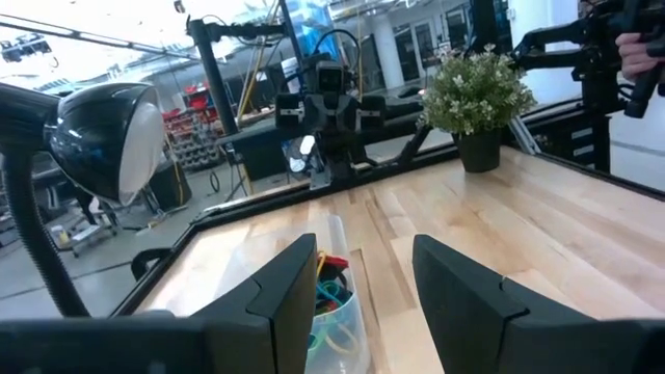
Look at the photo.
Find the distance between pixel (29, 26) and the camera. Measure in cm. 330.6 cm
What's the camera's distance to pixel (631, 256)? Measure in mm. 274 mm
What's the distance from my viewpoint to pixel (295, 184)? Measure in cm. 62.6 cm
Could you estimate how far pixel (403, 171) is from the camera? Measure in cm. 56.5 cm
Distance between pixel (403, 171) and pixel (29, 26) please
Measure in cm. 446.3 cm
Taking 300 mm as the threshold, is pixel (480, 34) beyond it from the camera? Yes
